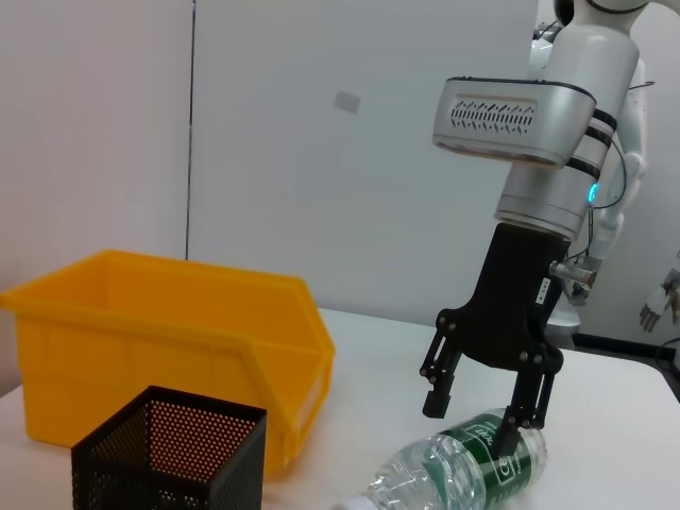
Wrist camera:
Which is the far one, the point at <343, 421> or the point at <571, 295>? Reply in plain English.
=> From the camera's viewpoint, the farther of the point at <343, 421> and the point at <571, 295> is the point at <571, 295>.
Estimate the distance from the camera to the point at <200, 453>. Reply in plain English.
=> The point at <200, 453> has a depth from the camera of 36.5 cm.
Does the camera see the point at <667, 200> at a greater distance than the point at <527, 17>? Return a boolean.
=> true
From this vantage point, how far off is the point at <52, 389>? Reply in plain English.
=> Seen from the camera, the point at <52, 389> lies at a depth of 47.0 cm.
